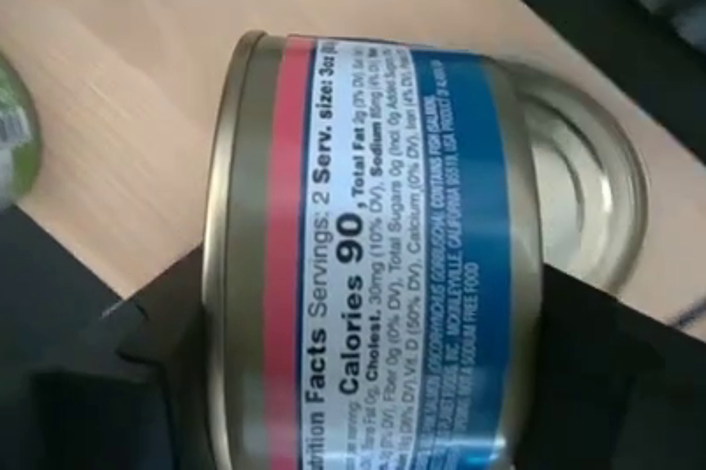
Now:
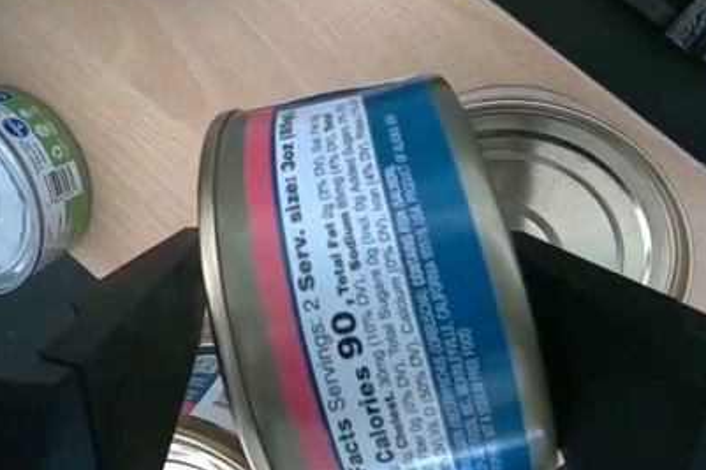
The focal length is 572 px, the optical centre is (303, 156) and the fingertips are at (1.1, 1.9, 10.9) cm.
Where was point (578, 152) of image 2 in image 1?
[556, 120]
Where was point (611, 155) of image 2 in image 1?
[585, 124]
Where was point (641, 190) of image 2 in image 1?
[609, 158]
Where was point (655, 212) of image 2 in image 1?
[620, 179]
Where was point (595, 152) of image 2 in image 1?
[571, 120]
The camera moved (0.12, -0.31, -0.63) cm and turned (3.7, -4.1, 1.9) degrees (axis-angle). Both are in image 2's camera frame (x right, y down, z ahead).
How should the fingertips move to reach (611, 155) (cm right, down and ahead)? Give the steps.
Match in image 1: (585, 124)
Lens distortion: small, but the parallax is too slight for a reliable depth
Depth ≈ 13.7 cm
Right of the camera = (x − centre x) × depth ÷ focal length = (611 − 303) × 13.7 ÷ 572 = 7.4 cm
Down from the camera = (y − centre y) × depth ÷ focal length = (155 − 156) × 13.7 ÷ 572 = 0.0 cm
From the fingertips = (right, down, depth) − fingertips = (7.4, 0.0, 13.7) − (1.1, 1.9, 10.9) = (6.3, -1.9, 2.8) cm
Between the fingers? no
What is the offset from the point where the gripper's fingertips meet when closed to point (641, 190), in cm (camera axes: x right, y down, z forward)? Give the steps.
Match in image 1: (609, 158)
Lens distortion: small, but the parallax is too slight for a reliable depth
Depth ≈ 13.6 cm
Right of the camera = (x − centre x) × depth ÷ focal length = (641 − 303) × 13.6 ÷ 572 = 8.0 cm
Down from the camera = (y − centre y) × depth ÷ focal length = (190 − 156) × 13.6 ÷ 572 = 0.8 cm
From the fingertips = (right, down, depth) − fingertips = (8.0, 0.8, 13.6) − (1.1, 1.9, 10.9) = (6.9, -1.1, 2.7) cm
Between the fingers? no
